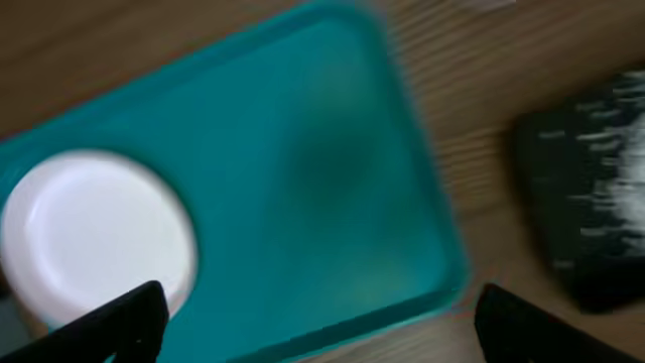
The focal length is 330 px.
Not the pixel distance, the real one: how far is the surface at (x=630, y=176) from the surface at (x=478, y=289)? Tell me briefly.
Just about 17.1 centimeters.
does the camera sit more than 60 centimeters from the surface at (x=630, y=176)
Nope.
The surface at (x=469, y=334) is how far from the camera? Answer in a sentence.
Its depth is about 33.4 centimeters.
